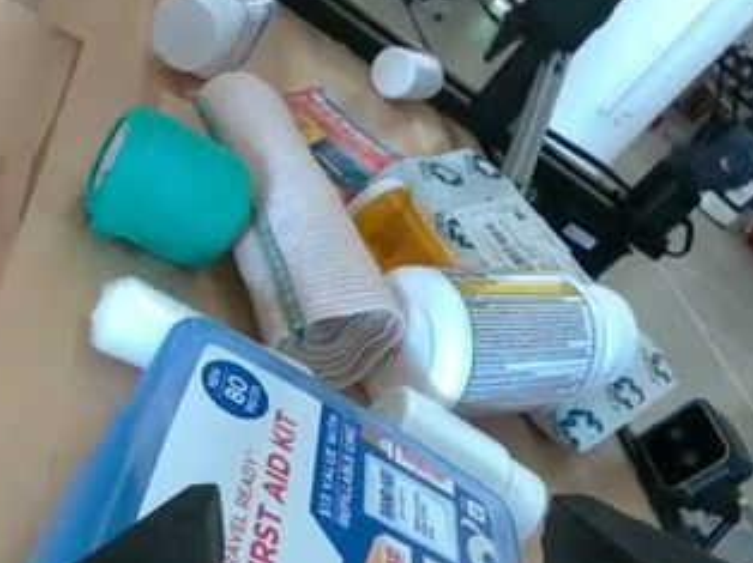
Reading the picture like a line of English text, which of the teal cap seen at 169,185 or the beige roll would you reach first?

the teal cap

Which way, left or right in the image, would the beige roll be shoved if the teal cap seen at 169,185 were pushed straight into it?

right

